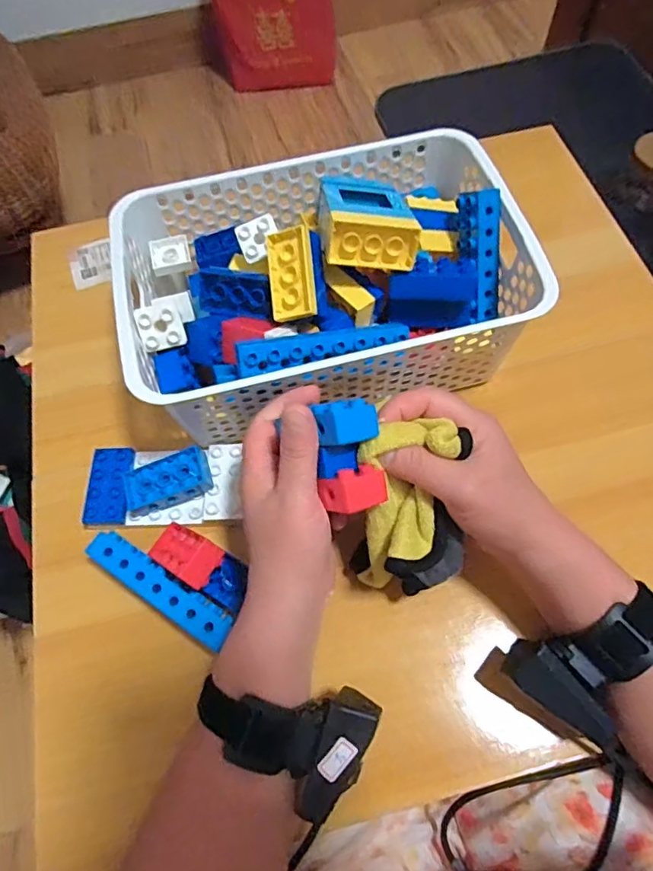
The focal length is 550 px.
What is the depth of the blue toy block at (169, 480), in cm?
42.3
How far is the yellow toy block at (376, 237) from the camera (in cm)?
39.3
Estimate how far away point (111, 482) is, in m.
0.433
